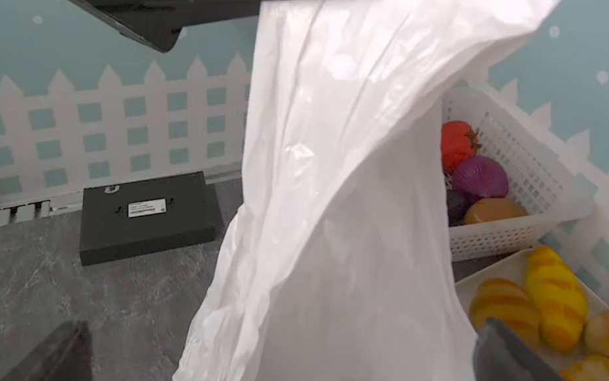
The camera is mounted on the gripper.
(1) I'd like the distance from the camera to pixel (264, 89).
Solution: 4.2 in
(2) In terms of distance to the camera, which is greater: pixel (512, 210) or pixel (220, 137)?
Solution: pixel (220, 137)
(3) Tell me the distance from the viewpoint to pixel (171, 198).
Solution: 23.4 in
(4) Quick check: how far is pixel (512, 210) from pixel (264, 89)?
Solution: 22.5 in
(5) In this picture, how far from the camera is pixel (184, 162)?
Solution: 28.2 in
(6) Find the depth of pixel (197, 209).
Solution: 23.1 in
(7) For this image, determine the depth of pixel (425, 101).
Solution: 3.4 in
